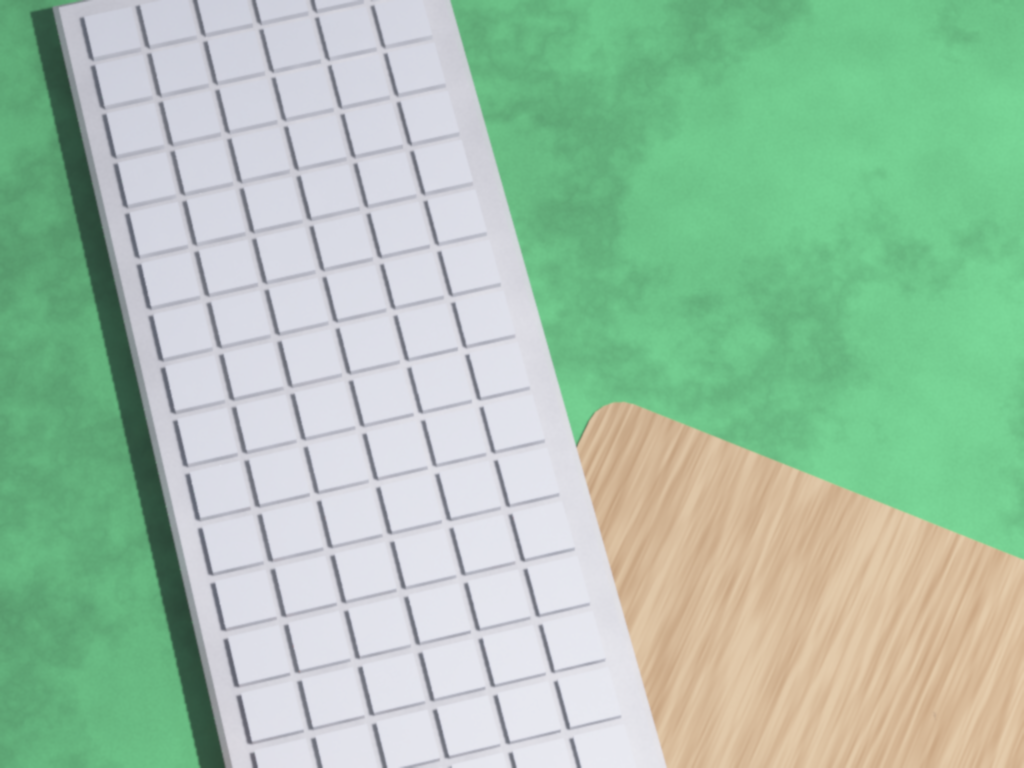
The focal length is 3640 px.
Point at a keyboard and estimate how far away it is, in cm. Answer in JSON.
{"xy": [350, 390], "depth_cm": 115.8}
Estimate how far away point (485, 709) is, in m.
1.11
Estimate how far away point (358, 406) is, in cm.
115.6
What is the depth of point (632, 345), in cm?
118.2
